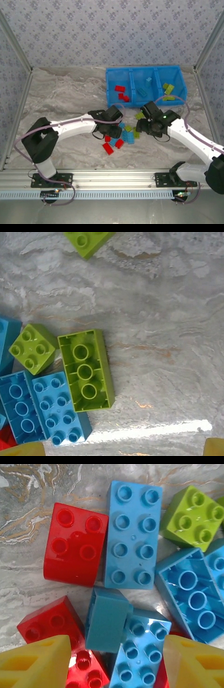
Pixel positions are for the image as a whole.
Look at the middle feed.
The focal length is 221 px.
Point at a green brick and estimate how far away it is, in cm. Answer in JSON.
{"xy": [86, 369], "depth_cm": 18.2}
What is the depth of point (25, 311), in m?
0.199
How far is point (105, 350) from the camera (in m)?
0.188
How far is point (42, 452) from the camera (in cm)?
9.1
